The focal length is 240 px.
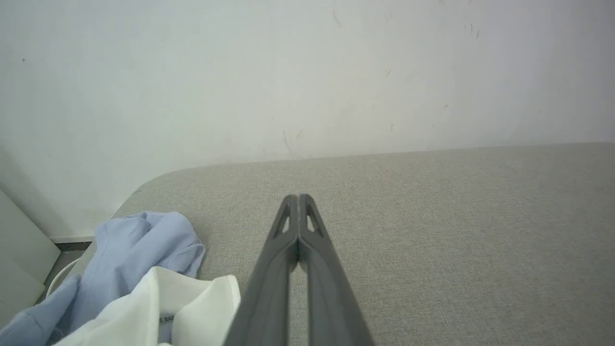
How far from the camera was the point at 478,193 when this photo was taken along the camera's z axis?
1.055 ft

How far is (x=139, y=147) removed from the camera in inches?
22.45

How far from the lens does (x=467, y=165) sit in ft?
1.262

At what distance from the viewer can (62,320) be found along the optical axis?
0.190 m

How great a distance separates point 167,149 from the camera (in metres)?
0.579

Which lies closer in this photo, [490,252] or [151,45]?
[490,252]

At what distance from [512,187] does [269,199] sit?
0.351 metres

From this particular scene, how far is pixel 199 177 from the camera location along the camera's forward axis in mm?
434

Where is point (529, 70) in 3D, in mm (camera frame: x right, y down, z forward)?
(513, -221, 513)

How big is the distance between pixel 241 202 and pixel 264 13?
33.8cm

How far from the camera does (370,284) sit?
0.746 feet

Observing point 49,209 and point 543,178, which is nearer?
point 543,178

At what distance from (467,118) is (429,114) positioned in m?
0.108

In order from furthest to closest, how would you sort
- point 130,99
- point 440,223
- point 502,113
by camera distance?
point 502,113 → point 130,99 → point 440,223

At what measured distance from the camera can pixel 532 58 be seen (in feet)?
1.631

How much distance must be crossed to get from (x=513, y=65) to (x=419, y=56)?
23.0cm

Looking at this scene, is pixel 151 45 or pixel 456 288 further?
pixel 151 45

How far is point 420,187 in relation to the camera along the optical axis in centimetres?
34.2

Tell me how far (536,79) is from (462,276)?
0.585 m

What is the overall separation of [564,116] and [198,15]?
2.993ft

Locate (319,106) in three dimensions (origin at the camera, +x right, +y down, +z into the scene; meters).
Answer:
(0.033, -0.137, 0.535)

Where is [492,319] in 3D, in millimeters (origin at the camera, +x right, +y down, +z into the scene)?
(161, 131, 193)

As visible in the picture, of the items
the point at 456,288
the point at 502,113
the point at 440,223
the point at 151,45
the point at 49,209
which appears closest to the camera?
the point at 456,288
